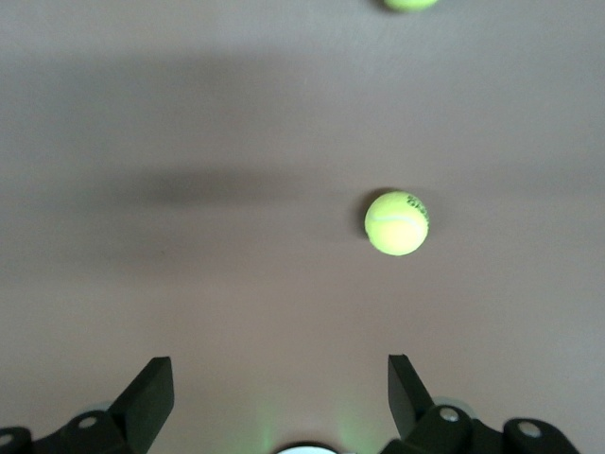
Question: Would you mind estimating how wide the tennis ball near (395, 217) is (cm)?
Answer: 6.4 centimeters

